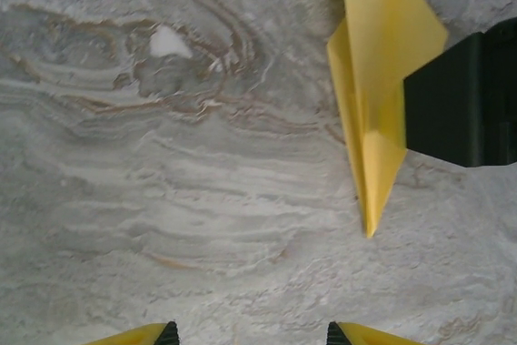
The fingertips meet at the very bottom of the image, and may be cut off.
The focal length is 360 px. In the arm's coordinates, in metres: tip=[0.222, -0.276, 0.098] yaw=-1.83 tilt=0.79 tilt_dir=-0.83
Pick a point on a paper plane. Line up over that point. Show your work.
Paper plane: at (378, 90)
Where the gripper would land: (166, 314)
Offset right in the picture ≈ 0.131 m
Offset up in the picture ≈ 0.139 m
Picture right, in the arm's axes = (cos(yaw), sin(yaw)) = (cos(-1.83), sin(-1.83)) = (-0.256, -0.967)
Picture up, in the arm's axes = (-sin(yaw), cos(yaw)) = (0.967, -0.256)
Move = offset right × picture right + offset up × picture up = 0.131 × (-0.256, -0.967) + 0.139 × (0.967, -0.256) = (0.101, -0.162) m
Goal = tip + move = (0.222, -0.276) + (0.101, -0.162) = (0.323, -0.438) m
Distance to move = √(0.101² + (-0.162)²) = 0.191 m
Lined up before the move (within 0.02 m)? 0.191 ≥ 0.02, so no
